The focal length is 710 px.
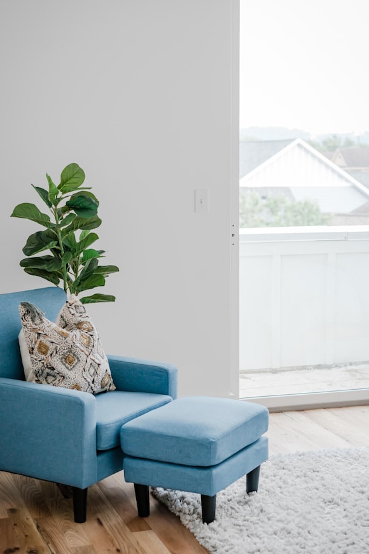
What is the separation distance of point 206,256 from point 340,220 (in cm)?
91

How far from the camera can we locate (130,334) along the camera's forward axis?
157 inches

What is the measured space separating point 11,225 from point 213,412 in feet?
5.30

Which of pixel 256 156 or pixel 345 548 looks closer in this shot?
pixel 345 548

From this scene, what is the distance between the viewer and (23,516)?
2812 mm

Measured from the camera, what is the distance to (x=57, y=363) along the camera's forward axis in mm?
2904

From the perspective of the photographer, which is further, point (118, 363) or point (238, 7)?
point (238, 7)

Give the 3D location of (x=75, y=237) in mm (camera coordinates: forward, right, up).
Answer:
(3693, -569, 207)

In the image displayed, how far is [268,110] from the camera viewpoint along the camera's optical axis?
13.8ft

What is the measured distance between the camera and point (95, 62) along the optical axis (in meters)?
3.80

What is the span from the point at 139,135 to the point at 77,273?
92 cm

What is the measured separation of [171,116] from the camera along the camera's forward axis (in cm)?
394

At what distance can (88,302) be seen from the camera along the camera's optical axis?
3495mm

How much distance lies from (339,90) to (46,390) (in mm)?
2638

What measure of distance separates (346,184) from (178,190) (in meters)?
1.08

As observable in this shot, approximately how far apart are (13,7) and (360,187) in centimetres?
226

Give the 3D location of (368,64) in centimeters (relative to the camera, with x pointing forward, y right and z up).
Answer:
(432, 112, 129)

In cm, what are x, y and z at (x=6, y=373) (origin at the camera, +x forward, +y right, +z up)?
(300, -75, -41)

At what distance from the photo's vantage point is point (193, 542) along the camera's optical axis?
8.45 feet

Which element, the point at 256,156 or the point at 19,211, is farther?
the point at 256,156

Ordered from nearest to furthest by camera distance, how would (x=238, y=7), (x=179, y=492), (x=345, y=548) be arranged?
(x=345, y=548), (x=179, y=492), (x=238, y=7)

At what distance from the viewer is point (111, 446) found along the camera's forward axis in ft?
9.09

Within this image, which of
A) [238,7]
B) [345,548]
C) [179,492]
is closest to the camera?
[345,548]
